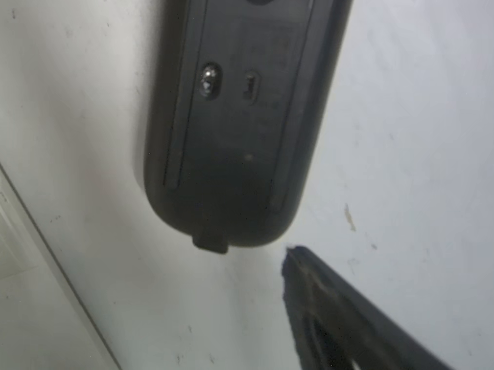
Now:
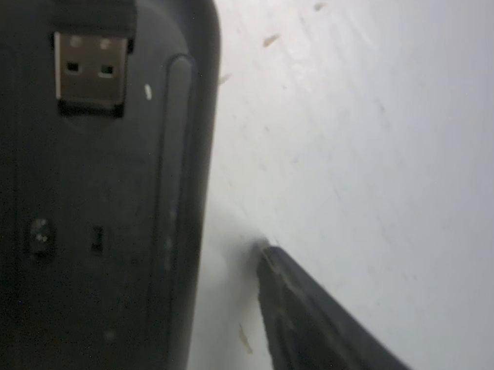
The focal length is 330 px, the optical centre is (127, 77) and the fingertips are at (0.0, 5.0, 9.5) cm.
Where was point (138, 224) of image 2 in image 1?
[283, 77]
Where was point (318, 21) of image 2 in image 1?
out of view
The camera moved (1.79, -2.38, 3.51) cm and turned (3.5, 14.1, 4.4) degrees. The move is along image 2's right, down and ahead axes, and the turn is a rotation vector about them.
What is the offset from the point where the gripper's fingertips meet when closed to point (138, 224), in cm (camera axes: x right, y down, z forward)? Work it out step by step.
Same point in image 1: (283, 77)
Lens distortion: small
Corrected for the turn = (283, 77) rotated by (-3.5, -14.1, -4.4) degrees = (193, 88)
Disparity in y = 88 - 224 = -136 px
Pixels from centre = 88 - 77 = 11 px
Depth = (focal length * move down - pixels from centre * move ahead) / disparity = (330 * (-2.38) - 11 * 3.51) / (-136) = (-785.4 - 38.61) / (-136) = -824.01 / (-136) = 6.1 cm
Right of the camera: about 0.2 cm
Down from the camera: about 2.5 cm
From the fingertips = (right, down, depth) - fingertips = (0.2, 2.5, 6.1) - (0.0, 5.0, 9.5) = (0.2, -2.5, -3.4) cm
Between the fingers? no
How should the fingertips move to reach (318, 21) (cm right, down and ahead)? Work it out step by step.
Same point in image 1: out of view, so can't triangulate
Depth: about 8.2 cm
Right of the camera = (x - centre x) * depth / focal length = (318 - 127) * 8.2 / 330 = 4.7 cm
Down from the camera = (y - centre y) * depth / focal length = (21 - 77) * 8.2 / 330 = -1.4 cm
From the fingertips = (right, down, depth) - fingertips = (4.7, -1.4, 8.2) - (0.0, 5.0, 9.5) = (4.7, -6.4, -1.3) cm
Between the fingers? no
